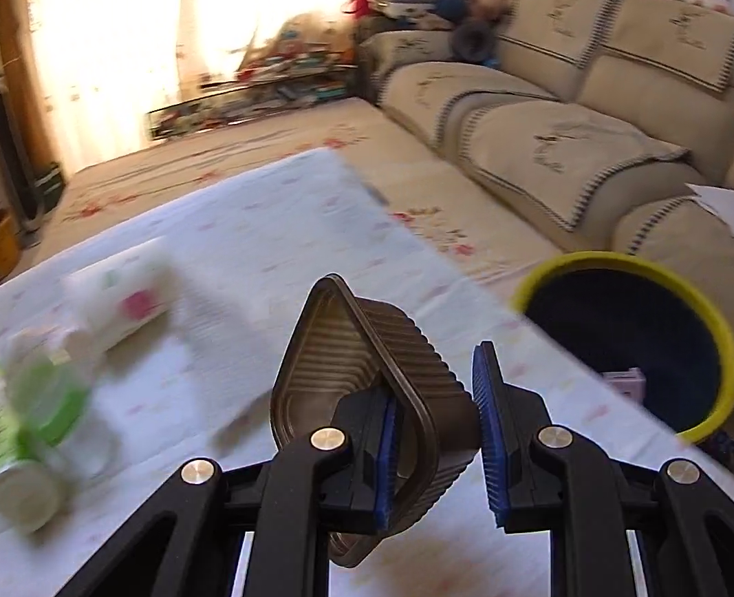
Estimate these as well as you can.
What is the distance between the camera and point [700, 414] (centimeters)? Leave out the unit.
29.4
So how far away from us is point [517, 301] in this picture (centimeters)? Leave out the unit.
36.3
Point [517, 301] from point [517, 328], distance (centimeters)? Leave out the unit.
8.7
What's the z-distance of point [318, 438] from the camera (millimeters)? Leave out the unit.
79
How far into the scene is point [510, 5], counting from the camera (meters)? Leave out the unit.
1.746
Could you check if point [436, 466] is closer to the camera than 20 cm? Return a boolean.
True
